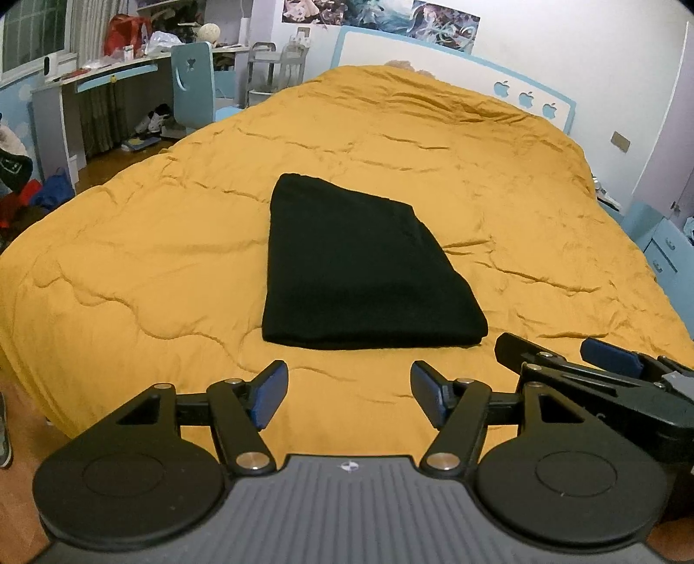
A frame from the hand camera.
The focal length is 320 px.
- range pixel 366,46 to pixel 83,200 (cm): 194
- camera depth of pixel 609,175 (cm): 162
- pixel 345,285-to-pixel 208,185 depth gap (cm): 12
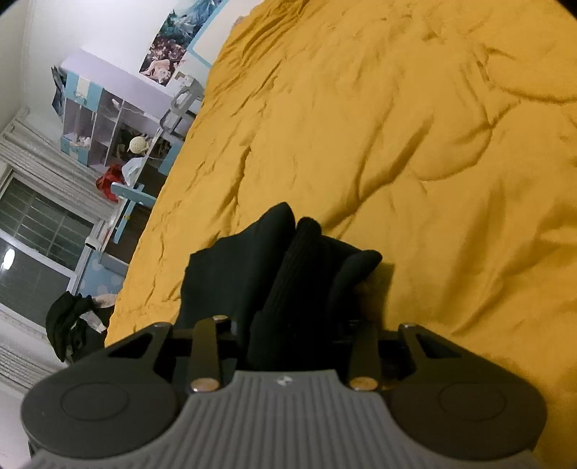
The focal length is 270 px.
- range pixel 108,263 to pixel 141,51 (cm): 198
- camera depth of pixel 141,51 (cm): 154
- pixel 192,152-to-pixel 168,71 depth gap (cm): 71
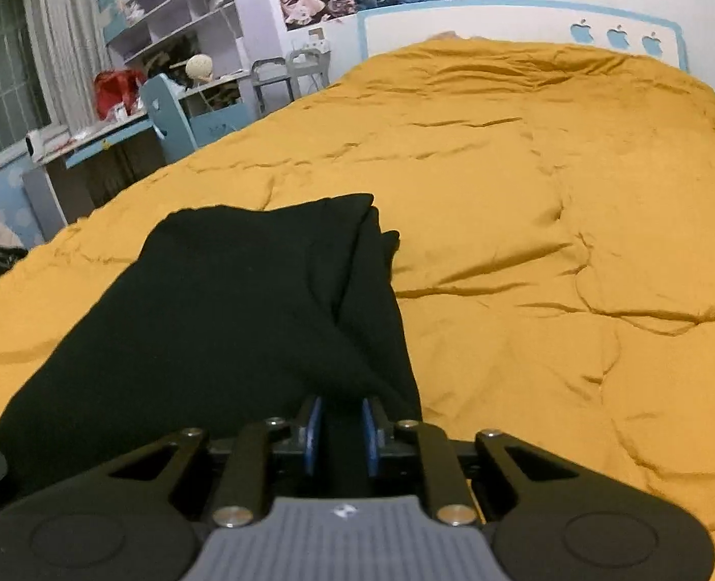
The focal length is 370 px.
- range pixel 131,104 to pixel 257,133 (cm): 178
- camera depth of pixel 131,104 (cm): 194
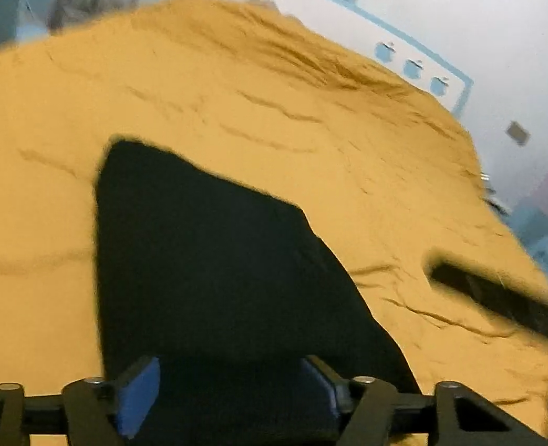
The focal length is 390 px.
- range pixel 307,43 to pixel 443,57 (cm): 91
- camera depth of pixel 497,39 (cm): 176
